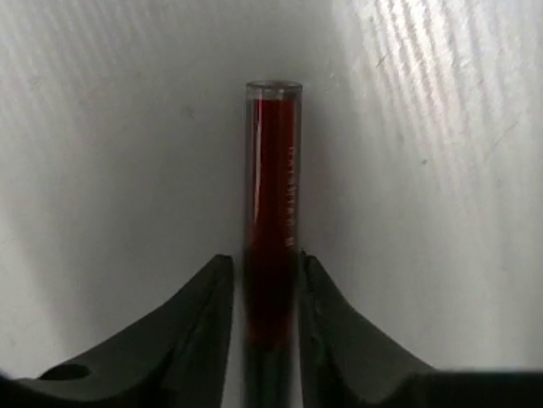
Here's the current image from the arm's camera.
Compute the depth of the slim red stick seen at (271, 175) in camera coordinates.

5.1 inches

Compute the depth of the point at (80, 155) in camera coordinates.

5.5 inches

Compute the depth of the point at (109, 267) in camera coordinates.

5.9 inches

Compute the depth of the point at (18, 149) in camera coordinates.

5.5 inches

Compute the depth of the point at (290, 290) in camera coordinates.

5.6 inches

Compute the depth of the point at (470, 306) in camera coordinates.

5.8 inches

